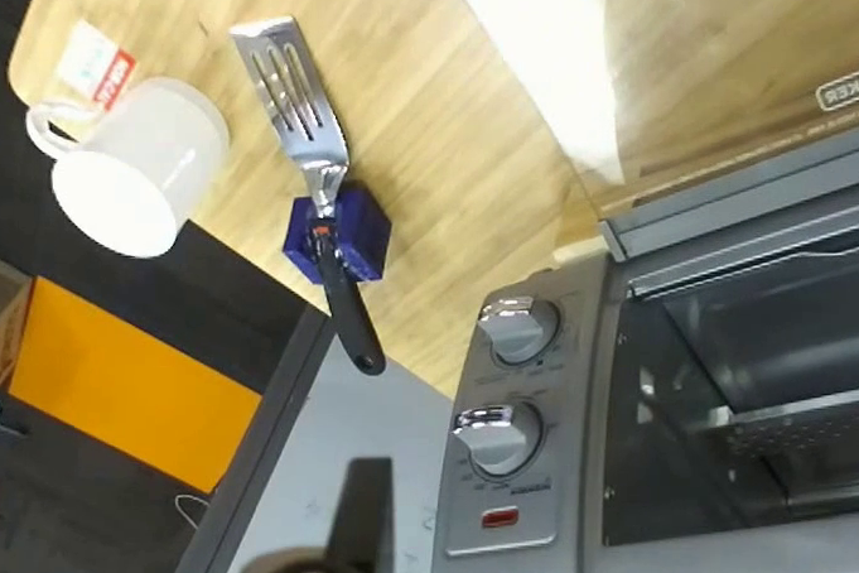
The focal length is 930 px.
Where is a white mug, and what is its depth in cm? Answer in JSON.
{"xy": [133, 174], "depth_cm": 49.4}
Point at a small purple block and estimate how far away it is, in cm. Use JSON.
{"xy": [362, 221], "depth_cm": 55.9}
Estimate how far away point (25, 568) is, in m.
3.27
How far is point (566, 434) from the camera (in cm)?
39.8
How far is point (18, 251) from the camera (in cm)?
184.4
